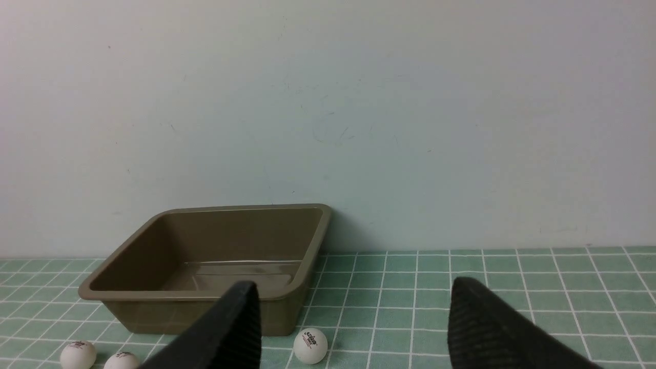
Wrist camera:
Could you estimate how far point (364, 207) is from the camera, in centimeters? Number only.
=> 71.7
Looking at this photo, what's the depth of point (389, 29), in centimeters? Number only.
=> 58.8
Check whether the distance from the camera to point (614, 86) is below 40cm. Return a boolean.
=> False
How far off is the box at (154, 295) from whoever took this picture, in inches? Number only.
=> 22.2
